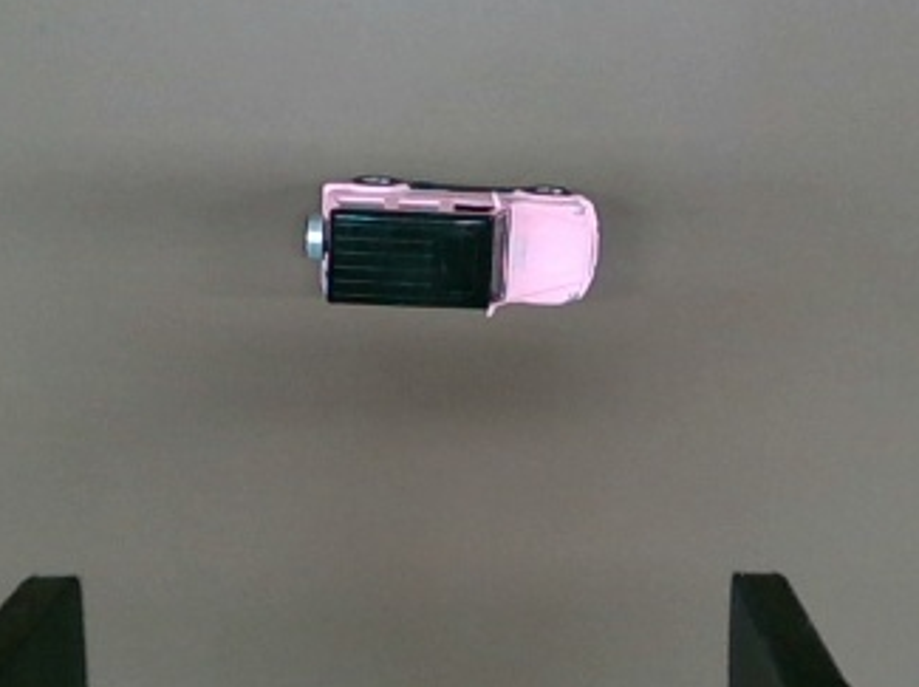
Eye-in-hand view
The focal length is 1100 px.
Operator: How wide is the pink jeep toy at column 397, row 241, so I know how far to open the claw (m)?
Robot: 0.052 m
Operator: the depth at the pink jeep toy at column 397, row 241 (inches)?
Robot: 18.7 in
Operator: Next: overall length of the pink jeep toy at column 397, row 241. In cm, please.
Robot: 12.9 cm
